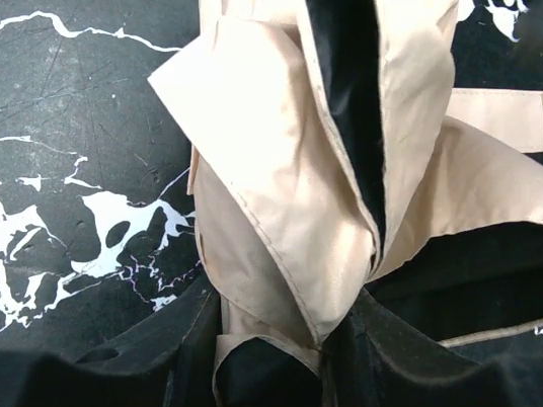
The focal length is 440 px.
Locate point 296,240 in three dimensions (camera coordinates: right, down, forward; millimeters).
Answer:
(5, 7, 79)

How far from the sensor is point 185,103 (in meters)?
0.073

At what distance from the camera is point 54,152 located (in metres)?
0.138

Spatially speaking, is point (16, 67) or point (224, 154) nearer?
point (224, 154)

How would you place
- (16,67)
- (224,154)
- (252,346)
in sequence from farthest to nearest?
(16,67) > (252,346) > (224,154)

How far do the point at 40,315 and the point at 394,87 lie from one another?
0.122m

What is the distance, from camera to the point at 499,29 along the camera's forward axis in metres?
0.205

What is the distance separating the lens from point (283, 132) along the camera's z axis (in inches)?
3.00

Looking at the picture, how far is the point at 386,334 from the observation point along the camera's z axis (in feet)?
0.282

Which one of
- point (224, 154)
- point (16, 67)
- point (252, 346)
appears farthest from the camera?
point (16, 67)

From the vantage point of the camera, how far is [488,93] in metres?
0.197

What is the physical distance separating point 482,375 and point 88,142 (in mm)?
133

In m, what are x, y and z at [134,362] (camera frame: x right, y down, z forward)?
(-0.022, 0.025, 0.069)

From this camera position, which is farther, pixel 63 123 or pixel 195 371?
pixel 63 123

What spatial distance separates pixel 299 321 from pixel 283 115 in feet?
0.144

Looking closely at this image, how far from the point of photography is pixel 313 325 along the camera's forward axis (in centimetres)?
8.8

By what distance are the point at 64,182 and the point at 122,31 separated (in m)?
0.052

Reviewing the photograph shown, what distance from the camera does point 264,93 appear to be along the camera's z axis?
0.075 m

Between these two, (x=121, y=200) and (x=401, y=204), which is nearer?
(x=401, y=204)

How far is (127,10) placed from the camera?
5.77 inches

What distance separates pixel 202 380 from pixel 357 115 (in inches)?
2.43

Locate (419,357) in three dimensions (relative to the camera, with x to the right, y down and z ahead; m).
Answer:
(0.025, 0.026, 0.072)

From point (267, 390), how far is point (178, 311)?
2.7 cm
